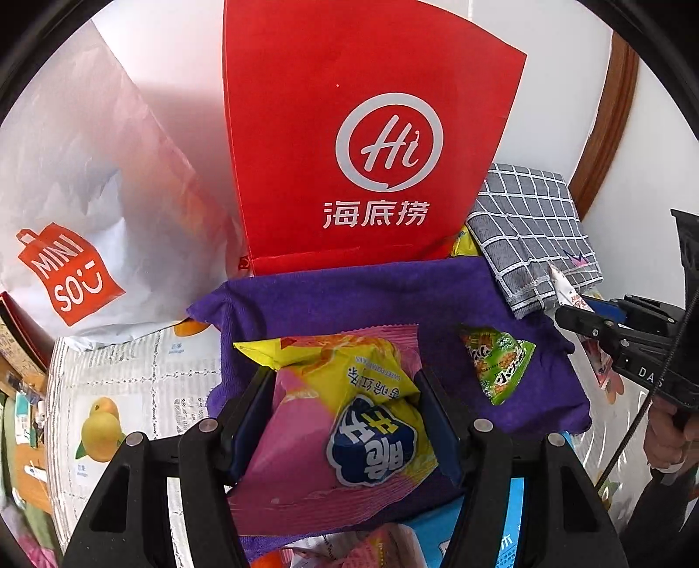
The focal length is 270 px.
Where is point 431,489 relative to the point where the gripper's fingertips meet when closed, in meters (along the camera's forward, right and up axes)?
(0.014, 0.060, -0.093)

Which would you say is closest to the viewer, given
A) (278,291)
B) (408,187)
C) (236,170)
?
(236,170)

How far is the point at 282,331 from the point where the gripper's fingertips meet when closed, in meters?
0.121

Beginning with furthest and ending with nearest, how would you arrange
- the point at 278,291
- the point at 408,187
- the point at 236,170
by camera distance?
the point at 278,291 > the point at 408,187 > the point at 236,170

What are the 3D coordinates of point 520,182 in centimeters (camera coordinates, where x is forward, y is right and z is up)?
(33.8, 29.0, 19.7)

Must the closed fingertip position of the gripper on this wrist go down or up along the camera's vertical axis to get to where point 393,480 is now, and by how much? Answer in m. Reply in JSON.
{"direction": "down", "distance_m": 0.033}

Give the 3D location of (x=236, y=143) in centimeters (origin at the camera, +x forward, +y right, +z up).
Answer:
(14.0, -6.9, 10.2)

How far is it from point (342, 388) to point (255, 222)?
0.162 metres

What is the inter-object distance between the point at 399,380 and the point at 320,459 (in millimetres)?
43

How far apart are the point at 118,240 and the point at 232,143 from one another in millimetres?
99

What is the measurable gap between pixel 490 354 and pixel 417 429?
0.153 metres

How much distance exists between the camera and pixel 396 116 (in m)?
0.149

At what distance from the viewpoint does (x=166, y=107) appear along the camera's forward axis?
17.6 centimetres

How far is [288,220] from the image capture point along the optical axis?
0.676ft

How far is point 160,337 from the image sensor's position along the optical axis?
22.2 centimetres

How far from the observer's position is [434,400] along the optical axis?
3.47 inches

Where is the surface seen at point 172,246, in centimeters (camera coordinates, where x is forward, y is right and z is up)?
(17.0, -13.0, 4.3)

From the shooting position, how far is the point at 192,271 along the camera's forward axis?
200 mm

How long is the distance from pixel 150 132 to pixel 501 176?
0.441 m

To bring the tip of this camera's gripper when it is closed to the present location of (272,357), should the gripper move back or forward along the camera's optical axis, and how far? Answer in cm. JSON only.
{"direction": "back", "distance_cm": 2.9}

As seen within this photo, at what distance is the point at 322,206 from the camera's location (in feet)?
0.667

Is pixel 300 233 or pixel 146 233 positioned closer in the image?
pixel 146 233

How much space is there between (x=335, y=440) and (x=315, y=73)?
0.182 meters

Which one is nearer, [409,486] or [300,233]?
[409,486]

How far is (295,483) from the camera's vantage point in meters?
0.068

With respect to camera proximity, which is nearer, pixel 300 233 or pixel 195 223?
pixel 195 223

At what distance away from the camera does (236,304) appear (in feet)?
0.703
